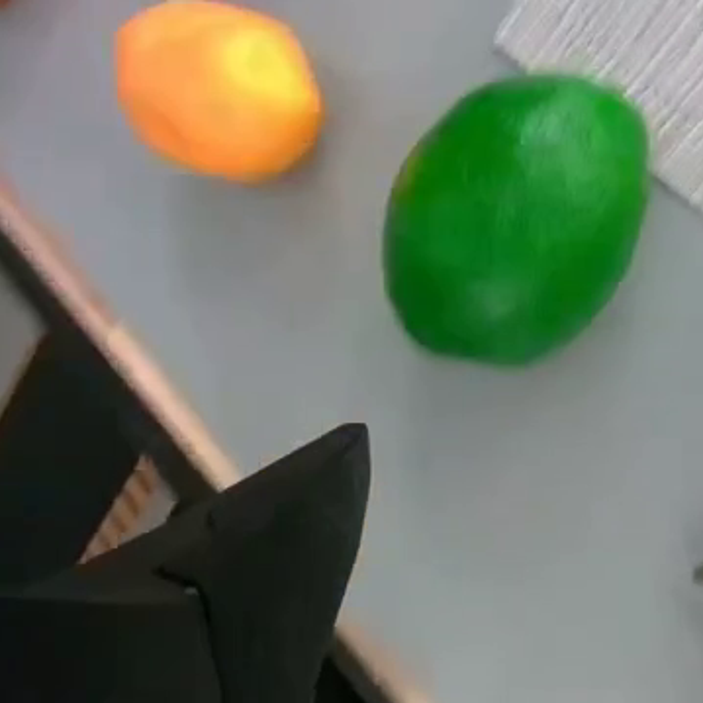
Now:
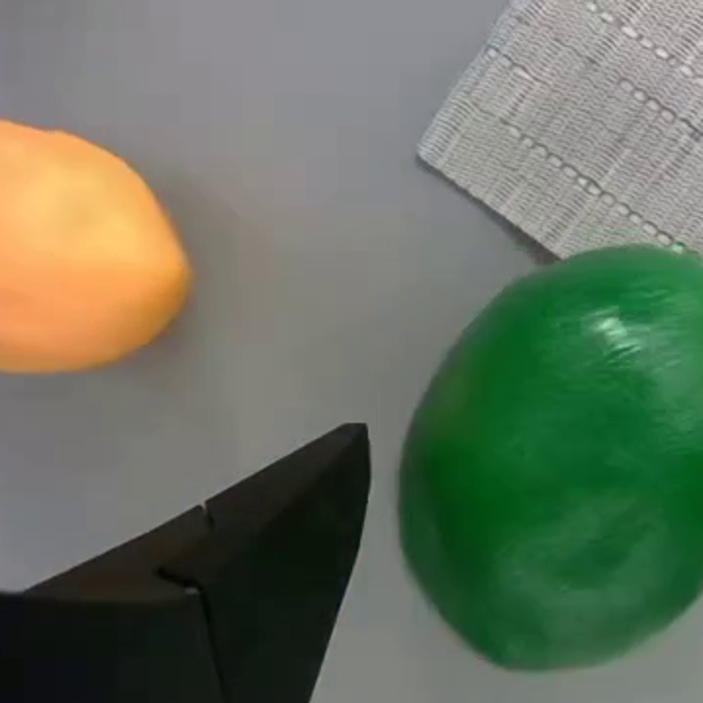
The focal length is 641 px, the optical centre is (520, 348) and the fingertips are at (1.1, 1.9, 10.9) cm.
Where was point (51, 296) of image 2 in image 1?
[235, 112]
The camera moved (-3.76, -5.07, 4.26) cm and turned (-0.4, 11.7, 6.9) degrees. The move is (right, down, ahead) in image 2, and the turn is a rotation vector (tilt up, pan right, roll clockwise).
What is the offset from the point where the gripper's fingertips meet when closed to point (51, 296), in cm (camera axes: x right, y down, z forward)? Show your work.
Match in image 1: (235, 112)
Lens distortion: small
Without the rotation = (235, 112) rotated by (0.4, -11.7, -6.9) degrees = (27, 125)
Shift in y = 125 - 296 = -171 px
Pixels from centre = 125 - 348 = -223 px
Depth = (focal length · move down - pixels from centre · move ahead) / shift = (641 · (-5.07) - (-223) · 4.26) / (-171) = (-3249.87 - (-949.98)) / (-171) = -2299.89 / (-171) = 13.4 cm
Right of the camera = (x - centre x) · depth / focal length = (51 - 520) · 13.4 / 641 = -9.8 cm
Down from the camera = (y - centre y) · depth / focal length = (296 - 348) · 13.4 / 641 = -1.1 cm
From the fingertips = (right, down, depth) - fingertips = (-9.8, -1.1, 13.4) - (1.1, 1.9, 10.9) = (-10.9, -3.0, 2.5) cm
Between the fingers? no
